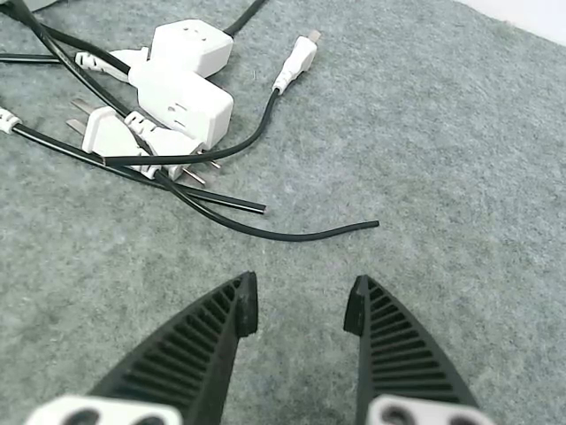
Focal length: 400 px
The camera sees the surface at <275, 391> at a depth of 164 millimeters.
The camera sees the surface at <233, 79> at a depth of 249 millimeters.
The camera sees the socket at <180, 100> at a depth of 200 millimeters.
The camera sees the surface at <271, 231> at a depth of 200 millimeters.
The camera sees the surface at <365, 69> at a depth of 282 millimeters.
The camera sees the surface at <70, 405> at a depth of 71 millimeters.
